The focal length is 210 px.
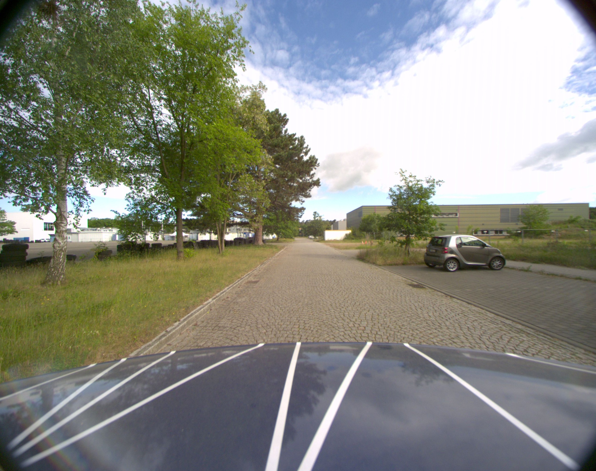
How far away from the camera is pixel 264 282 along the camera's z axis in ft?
26.3

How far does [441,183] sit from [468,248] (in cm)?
416

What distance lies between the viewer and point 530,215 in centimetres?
4697

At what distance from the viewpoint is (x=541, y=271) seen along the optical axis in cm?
868

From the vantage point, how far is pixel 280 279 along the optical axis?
8.27m

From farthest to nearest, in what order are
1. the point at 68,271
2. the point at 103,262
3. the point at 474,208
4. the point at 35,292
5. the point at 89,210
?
the point at 474,208, the point at 103,262, the point at 89,210, the point at 68,271, the point at 35,292

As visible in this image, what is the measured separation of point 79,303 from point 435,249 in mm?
11763

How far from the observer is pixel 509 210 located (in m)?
63.1

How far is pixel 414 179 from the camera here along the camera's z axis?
11.9m

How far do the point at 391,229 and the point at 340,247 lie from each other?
620 inches

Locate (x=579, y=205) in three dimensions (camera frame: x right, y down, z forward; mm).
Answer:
(83640, -9600, 62488)

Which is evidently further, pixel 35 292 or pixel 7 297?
pixel 35 292

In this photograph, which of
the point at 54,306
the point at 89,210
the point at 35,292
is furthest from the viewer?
the point at 89,210

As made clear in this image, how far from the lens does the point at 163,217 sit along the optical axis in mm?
11189

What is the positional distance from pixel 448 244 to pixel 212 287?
9.25 m

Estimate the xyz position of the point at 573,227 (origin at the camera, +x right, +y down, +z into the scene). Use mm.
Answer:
(59724, -2299, 45507)

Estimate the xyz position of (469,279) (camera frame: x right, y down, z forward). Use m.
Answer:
(6.44, 1.58, 7.92)

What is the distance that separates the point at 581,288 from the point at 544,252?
8383 millimetres

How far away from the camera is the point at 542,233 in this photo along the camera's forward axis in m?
45.5

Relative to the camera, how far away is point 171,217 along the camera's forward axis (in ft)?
34.0

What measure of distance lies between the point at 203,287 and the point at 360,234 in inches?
1826

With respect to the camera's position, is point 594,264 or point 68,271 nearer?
point 68,271

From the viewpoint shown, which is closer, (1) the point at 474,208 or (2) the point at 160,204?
(2) the point at 160,204
